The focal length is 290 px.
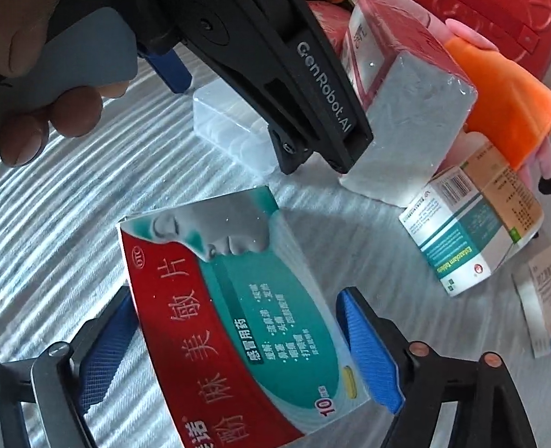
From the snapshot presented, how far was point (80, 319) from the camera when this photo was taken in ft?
0.333

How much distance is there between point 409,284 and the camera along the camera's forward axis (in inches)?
5.46

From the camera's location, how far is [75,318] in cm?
10.1

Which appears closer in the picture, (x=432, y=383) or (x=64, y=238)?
(x=432, y=383)

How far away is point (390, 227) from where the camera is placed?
0.156m

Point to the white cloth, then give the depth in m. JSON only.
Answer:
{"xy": [12, 266], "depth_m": 0.103}

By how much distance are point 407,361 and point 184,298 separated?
0.077m

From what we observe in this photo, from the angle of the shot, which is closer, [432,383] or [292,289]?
[432,383]

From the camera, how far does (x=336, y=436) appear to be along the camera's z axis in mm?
96

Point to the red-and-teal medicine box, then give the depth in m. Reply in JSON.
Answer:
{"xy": [239, 340], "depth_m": 0.092}

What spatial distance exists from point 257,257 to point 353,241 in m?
0.060

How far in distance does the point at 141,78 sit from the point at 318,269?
0.657 feet

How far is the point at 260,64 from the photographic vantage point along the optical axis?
0.215 ft

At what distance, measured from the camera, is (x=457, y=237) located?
0.427 feet

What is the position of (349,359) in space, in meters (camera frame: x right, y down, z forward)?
(0.029, 0.050, 0.096)

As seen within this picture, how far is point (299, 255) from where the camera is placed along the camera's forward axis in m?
0.116

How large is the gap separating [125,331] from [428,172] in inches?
6.41

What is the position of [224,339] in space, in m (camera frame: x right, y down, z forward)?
(-0.016, 0.039, 0.091)

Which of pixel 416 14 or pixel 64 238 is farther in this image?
pixel 416 14
